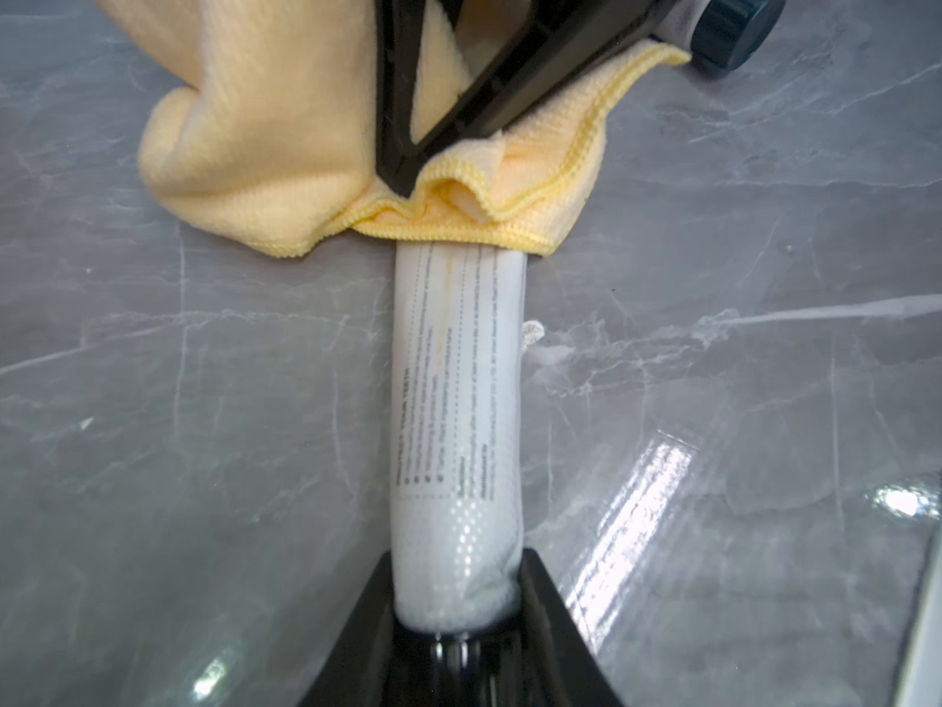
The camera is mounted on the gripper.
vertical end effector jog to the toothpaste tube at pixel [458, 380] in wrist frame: 0.039 m up
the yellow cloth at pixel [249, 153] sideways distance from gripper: 0.051 m left
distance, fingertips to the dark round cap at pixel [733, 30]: 0.207 m
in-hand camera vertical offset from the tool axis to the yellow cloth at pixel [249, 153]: 0.084 m up
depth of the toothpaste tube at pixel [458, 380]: 0.095 m
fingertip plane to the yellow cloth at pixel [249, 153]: 0.044 m
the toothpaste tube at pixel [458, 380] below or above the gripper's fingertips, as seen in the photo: above
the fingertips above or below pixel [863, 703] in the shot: above
